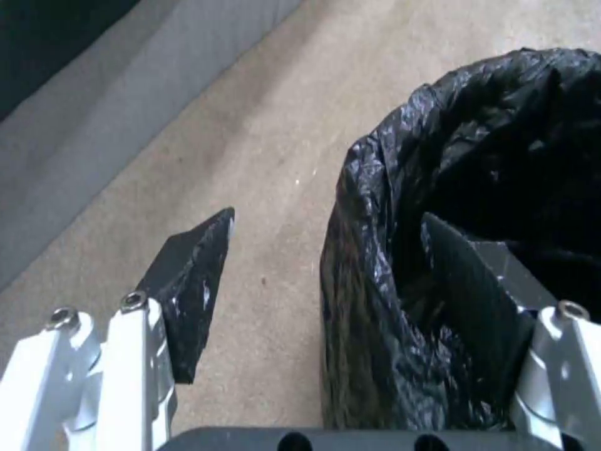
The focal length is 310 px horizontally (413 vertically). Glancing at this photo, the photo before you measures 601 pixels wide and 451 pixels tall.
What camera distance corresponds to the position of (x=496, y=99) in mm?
186

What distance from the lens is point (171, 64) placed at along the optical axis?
37.9 cm

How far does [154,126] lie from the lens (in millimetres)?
410

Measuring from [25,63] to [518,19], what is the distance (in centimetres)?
80.6

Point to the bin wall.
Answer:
(375, 300)

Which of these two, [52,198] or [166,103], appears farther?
[166,103]

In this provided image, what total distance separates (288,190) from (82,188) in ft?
0.829

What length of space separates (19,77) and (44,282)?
209 millimetres

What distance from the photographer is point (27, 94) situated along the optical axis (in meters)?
0.249

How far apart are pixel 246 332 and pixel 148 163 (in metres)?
0.238

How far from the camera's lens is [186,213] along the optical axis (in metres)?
0.421

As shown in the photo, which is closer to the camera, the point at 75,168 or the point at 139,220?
the point at 75,168

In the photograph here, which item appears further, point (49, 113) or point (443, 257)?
point (49, 113)

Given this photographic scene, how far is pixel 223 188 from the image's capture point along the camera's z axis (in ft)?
1.444

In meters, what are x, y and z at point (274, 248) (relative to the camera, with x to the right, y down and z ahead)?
(-0.037, 0.020, 0.411)

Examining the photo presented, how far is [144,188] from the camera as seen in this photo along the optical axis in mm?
428

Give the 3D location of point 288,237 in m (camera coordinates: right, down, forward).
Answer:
(-0.019, 0.009, 0.418)

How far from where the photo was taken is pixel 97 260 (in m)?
0.383
